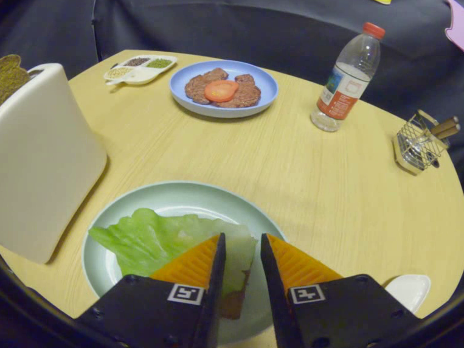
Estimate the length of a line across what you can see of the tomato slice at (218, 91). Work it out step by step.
Real size: about 5.8 cm
Endpoints: (203, 93), (236, 90)
Size in the image = sqrt((236 - 203)^2 + (93 - 90)^2) = 33 px
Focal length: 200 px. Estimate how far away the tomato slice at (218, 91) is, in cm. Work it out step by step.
Depth = focal length * real size / size in the image = 200 * 5.8 / 33 = 35.2 cm
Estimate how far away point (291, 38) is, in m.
0.485
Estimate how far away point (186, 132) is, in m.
0.280
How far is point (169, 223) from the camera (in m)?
0.160
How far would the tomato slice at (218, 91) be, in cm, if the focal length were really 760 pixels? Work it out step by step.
Depth = focal length * real size / size in the image = 760 * 5.8 / 33 = 133.6 cm
